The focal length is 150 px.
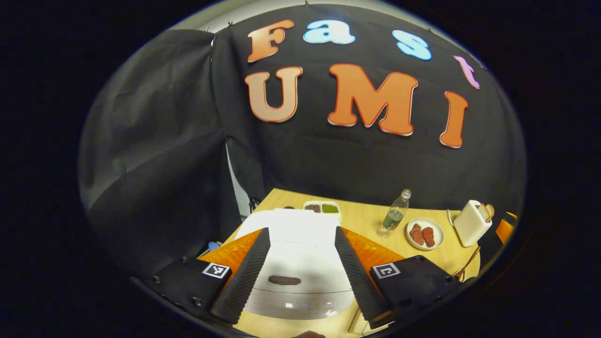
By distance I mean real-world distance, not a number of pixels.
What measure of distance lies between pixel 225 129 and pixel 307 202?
2.436 feet

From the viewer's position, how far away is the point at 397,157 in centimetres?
54.9

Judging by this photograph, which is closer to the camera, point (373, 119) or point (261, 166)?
point (373, 119)

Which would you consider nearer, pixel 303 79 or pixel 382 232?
pixel 382 232

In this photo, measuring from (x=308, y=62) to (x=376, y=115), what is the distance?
1.310 ft

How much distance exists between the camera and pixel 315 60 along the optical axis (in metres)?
0.484

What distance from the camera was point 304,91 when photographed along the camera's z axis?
0.583m

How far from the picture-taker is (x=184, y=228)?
66.3cm

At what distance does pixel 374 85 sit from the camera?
445mm

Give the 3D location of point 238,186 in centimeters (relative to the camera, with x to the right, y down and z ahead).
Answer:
(-50.2, 13.7, 111.8)

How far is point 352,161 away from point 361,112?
25.0cm

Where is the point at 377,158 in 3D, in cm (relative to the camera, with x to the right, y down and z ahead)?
(33.3, -6.4, 59.1)

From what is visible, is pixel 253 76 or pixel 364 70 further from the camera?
pixel 253 76

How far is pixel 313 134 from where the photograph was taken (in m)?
0.673

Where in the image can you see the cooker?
(296, 263)

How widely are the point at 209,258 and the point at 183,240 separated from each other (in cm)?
102.1

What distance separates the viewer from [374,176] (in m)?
0.636

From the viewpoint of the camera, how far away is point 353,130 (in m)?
0.581
